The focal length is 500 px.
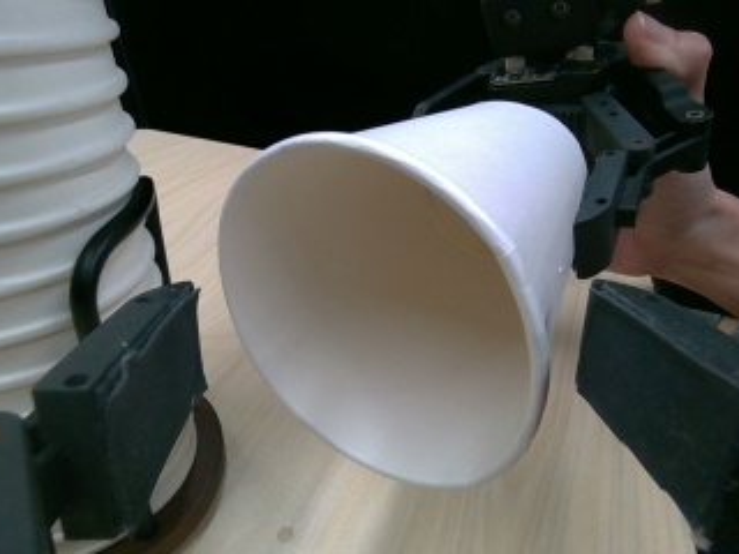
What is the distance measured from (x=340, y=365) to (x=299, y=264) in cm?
3.3

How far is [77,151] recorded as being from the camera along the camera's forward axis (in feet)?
0.39

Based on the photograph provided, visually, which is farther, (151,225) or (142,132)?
(142,132)

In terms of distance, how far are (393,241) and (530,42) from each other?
12.2 centimetres

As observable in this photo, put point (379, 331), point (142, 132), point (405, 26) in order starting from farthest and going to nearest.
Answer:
1. point (405, 26)
2. point (142, 132)
3. point (379, 331)

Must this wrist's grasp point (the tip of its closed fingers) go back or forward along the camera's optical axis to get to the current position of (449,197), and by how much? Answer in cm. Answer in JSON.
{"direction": "back", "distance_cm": 2.6}

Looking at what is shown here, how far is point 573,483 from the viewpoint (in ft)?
0.76

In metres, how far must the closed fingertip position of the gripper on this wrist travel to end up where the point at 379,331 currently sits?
0.04

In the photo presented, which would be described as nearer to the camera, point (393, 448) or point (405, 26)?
point (393, 448)

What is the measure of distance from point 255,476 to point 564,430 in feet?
0.51

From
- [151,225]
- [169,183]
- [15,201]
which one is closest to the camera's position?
[15,201]

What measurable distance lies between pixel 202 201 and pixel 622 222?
1.253ft

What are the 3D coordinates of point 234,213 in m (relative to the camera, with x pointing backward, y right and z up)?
(-0.121, -0.033, 0.015)

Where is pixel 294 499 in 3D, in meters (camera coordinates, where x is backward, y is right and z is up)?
(-0.210, -0.032, -0.095)

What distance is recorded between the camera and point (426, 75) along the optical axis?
78.3 cm

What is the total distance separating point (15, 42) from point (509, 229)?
0.355 ft

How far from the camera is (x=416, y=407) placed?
14.0cm

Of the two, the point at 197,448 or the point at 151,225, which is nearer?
the point at 151,225

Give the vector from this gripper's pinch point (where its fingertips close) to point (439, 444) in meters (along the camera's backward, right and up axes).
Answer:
(-0.014, 0.014, -0.035)

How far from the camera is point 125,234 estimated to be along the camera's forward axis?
13.5cm

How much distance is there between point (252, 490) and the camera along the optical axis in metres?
0.21

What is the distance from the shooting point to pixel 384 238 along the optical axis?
0.16 meters

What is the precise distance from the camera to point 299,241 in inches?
5.50

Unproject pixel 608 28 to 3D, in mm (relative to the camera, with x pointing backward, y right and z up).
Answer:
(-212, 99, 103)

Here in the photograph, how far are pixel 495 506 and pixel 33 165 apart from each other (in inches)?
8.24

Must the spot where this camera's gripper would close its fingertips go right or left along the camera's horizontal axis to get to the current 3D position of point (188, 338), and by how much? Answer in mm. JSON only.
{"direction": "left", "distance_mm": 36}

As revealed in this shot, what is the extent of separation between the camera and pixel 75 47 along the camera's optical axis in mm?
113
